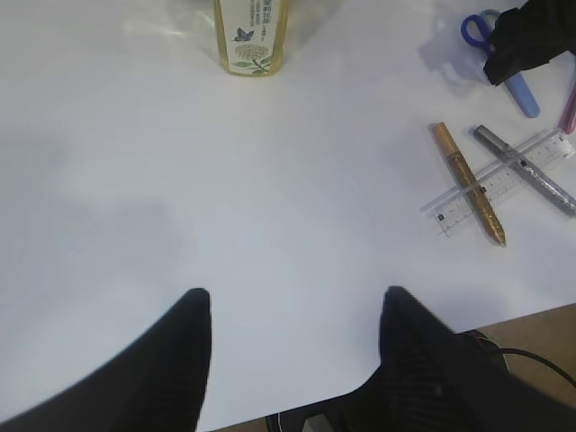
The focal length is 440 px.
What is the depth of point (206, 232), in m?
0.394
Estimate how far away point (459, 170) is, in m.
0.421
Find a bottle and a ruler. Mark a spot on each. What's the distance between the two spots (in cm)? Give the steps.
Bottle: at (253, 33), depth ≈ 35.2 cm
Ruler: at (499, 180), depth ≈ 42.9 cm
Gap across the image ≈ 25.7 cm
Depth gap = 42.9 - 35.2 = 7.7 cm
Distance = sqrt(gap across the image^2 + depth gap^2) = sqrt(25.7^2 + 7.7^2) = 26.8 cm
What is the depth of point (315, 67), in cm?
43.7
